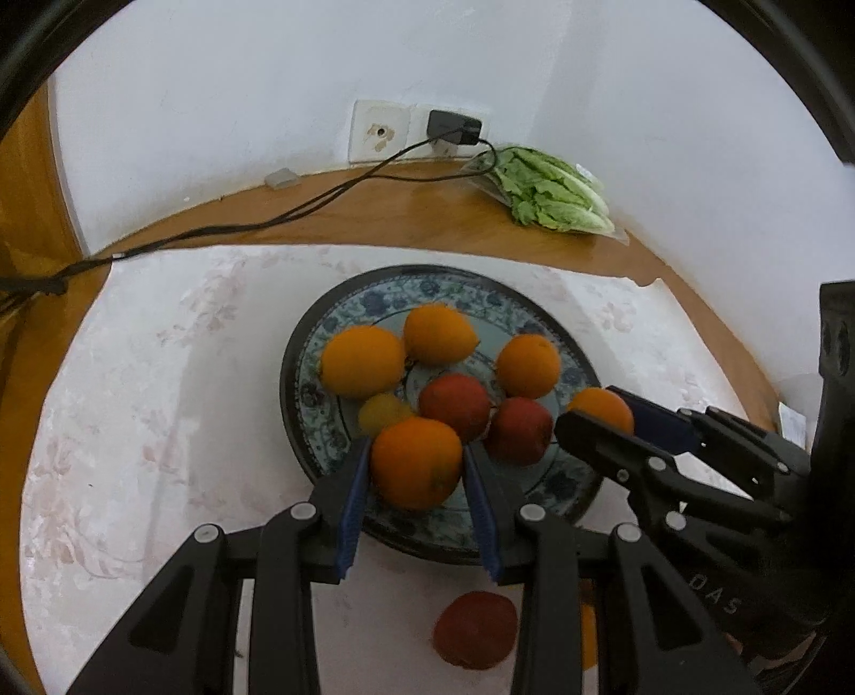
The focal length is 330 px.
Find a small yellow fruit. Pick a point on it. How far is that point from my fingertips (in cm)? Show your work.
Where the fingertips would meet: pixel (414, 450), depth ≈ 13.1 cm
Small yellow fruit: pixel (381, 412), depth ≈ 13.1 cm
Ahead = object depth - fingertip depth = 13.1 - 13.1 = 0.0 cm
Right of the fingertips ≈ -1.3 cm
Down from the fingertips ≈ -1.6 cm
Distance = √(ahead² + right² + down²) = √(0.0² + (-1.3)² + (-1.6)²) = 2.1 cm
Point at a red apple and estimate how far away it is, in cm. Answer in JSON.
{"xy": [475, 631], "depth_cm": 8.2}
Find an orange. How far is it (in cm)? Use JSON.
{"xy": [416, 462], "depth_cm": 10.5}
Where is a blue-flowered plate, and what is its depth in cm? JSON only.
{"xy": [427, 278], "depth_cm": 20.8}
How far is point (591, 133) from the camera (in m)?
0.428
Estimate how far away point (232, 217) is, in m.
0.251
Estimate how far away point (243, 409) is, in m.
0.141
